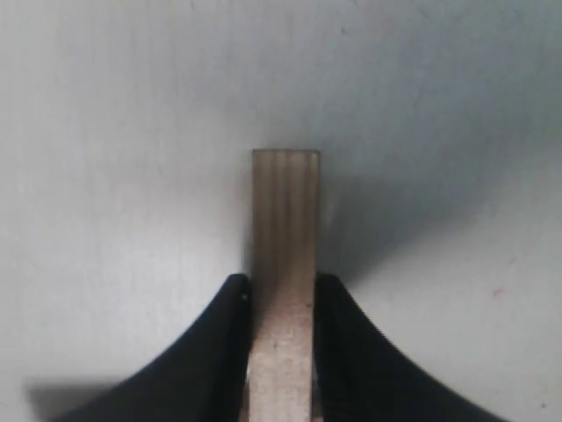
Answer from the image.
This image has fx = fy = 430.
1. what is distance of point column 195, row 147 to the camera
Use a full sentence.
In this image, the depth of point column 195, row 147 is roughly 5.0 inches.
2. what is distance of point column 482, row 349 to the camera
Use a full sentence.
In this image, the depth of point column 482, row 349 is roughly 5.2 inches.
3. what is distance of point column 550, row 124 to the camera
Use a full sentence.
In this image, the depth of point column 550, row 124 is roughly 4.5 inches.
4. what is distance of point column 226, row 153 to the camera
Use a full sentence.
In this image, the depth of point column 226, row 153 is roughly 4.9 inches.
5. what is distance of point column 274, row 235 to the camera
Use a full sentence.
In this image, the depth of point column 274, row 235 is roughly 4.0 inches.
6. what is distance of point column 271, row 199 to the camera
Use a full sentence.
In this image, the depth of point column 271, row 199 is roughly 4.0 inches.
